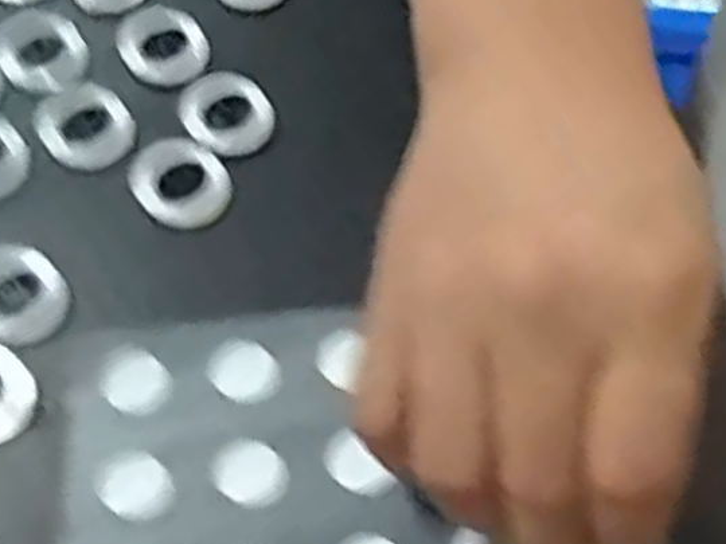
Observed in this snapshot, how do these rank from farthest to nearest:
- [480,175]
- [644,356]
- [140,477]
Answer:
[140,477] → [480,175] → [644,356]

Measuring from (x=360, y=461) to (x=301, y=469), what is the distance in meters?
0.017

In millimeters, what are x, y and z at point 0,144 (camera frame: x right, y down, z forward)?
(-116, -40, 318)

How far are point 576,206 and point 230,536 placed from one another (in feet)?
0.418

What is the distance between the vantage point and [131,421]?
27.0cm

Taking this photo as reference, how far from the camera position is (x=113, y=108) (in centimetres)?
32.3

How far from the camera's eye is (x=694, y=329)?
7.75 inches

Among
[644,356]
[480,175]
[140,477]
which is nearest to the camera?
[644,356]

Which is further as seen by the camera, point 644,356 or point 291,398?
point 291,398

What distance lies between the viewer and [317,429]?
10.54 inches

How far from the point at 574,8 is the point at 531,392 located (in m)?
0.107

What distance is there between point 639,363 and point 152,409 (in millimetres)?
141

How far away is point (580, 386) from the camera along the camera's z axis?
0.201m

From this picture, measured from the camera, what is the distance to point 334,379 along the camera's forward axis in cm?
27.6

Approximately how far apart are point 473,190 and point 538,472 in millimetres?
68

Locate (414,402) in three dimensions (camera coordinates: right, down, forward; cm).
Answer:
(1.3, 3.1, 22.1)

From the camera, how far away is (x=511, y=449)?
20.8 centimetres

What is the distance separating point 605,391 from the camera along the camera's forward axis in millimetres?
200

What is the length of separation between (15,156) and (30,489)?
0.359ft

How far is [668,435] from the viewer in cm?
19.8

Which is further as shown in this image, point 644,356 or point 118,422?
point 118,422

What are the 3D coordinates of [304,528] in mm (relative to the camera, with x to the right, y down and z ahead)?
(-15, 70, 254)
